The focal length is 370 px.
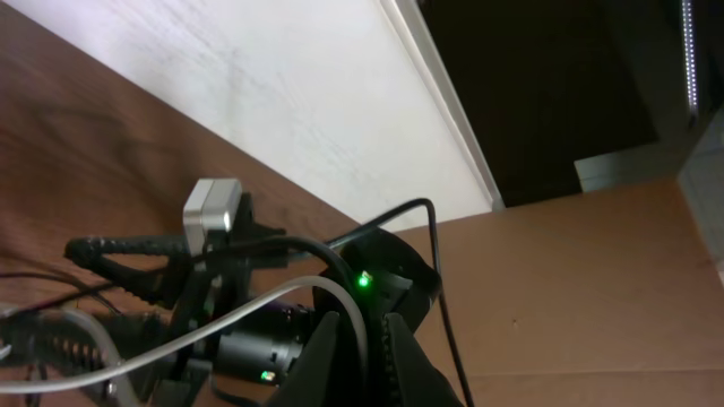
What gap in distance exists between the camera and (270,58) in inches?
18.75

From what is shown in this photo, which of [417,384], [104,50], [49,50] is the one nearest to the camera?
[417,384]

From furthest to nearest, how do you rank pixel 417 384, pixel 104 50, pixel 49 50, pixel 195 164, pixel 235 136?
pixel 235 136 > pixel 195 164 > pixel 104 50 > pixel 49 50 > pixel 417 384

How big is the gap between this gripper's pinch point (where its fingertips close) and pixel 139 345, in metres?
0.150

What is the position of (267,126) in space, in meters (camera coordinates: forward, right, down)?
(0.612, -0.162, -0.130)

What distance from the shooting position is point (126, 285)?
0.255m

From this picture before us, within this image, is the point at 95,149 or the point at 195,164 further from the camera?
the point at 195,164

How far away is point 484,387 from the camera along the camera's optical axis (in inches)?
32.74

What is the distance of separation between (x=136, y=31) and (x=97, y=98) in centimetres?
10.1

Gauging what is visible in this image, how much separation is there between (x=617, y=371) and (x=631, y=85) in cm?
56.1

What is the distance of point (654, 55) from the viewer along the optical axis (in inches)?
24.42

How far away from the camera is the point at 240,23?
42.6cm

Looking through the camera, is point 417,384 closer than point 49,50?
Yes

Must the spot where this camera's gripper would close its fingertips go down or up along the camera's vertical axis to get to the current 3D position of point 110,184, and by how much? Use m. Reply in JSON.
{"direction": "up", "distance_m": 0.057}

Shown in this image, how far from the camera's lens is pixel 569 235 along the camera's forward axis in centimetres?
89.0

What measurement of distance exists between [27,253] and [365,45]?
431 mm

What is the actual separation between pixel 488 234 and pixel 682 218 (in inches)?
16.33

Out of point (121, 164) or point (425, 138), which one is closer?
point (121, 164)

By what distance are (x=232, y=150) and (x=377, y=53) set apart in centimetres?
32.5

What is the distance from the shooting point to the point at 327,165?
74.2 cm

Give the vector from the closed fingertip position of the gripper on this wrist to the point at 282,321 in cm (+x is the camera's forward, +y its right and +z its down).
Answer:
(14.5, -5.3, 4.3)

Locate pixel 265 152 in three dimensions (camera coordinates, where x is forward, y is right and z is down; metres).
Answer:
(0.687, -0.186, -0.097)

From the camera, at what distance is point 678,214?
80.0cm

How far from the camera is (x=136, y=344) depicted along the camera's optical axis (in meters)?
0.185

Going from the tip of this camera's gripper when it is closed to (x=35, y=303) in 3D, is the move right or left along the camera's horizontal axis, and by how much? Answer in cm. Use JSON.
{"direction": "left", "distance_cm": 32.4}

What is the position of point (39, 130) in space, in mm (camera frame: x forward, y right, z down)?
(391, -351, -79)

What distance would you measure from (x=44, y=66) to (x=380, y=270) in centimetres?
45.9
